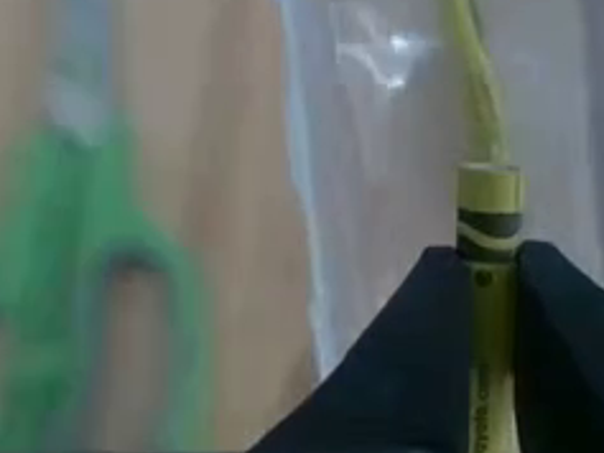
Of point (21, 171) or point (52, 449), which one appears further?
point (21, 171)

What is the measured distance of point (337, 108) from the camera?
0.207 meters

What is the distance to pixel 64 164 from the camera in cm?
20.4

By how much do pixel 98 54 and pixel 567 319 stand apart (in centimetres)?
16.8

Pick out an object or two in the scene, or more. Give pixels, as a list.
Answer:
- yellow-green crayon (480, 311)

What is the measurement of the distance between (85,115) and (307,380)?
0.278ft

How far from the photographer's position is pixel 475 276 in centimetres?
9.5

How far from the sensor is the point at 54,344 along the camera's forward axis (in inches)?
7.48

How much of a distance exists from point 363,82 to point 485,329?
0.125m

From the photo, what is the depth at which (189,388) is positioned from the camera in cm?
18.6

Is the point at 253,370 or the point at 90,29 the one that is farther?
the point at 90,29

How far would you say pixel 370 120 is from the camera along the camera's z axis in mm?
205

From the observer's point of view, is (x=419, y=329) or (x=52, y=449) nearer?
(x=419, y=329)

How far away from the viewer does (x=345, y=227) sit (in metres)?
0.196

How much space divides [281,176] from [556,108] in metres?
0.070

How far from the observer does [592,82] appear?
0.660ft

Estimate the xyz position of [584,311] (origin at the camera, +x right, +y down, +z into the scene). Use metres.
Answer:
(0.028, 0.008, 0.081)

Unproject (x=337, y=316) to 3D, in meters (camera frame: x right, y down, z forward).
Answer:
(0.009, 0.020, 0.190)
